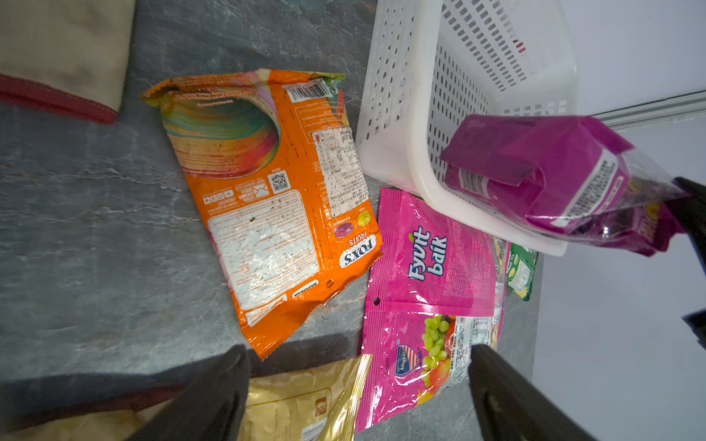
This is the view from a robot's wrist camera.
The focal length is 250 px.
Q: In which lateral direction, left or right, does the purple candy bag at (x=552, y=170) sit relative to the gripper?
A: right
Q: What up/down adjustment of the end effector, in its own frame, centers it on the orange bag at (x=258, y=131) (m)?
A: 0.064 meters up
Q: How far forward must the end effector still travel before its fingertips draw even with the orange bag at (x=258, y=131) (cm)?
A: approx. 9.5 centimeters
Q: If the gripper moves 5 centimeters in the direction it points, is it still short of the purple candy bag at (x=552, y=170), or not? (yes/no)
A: yes
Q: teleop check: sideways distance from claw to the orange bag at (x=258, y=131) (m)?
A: 0.059 meters left
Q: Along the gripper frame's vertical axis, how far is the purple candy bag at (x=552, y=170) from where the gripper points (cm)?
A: 3.9 centimeters up
